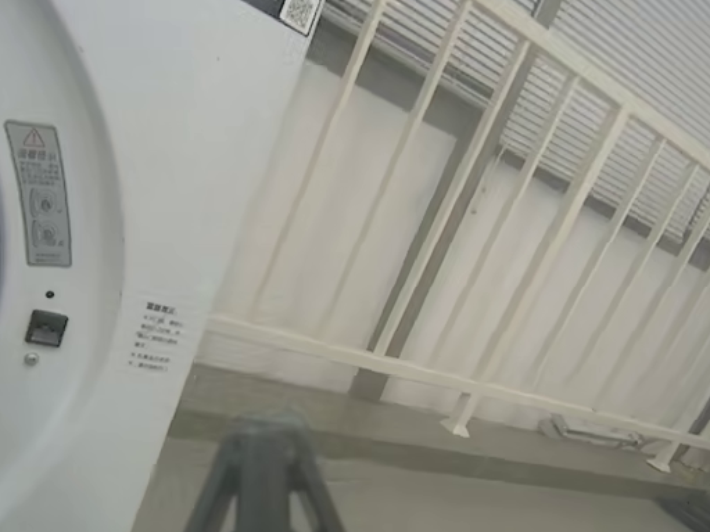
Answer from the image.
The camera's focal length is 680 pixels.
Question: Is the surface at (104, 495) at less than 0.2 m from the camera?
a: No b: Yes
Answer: a

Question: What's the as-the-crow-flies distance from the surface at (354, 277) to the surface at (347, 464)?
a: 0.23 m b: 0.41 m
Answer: b

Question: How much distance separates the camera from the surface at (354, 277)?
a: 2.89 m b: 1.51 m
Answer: b

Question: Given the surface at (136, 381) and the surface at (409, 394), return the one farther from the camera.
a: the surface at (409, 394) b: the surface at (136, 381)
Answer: a

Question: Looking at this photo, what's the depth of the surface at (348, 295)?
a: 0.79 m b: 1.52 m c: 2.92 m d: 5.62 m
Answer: b

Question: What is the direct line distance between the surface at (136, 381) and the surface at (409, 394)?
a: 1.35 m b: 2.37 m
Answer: a

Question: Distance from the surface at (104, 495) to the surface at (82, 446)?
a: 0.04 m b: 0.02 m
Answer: a

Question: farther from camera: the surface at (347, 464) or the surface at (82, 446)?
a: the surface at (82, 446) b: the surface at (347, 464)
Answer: b

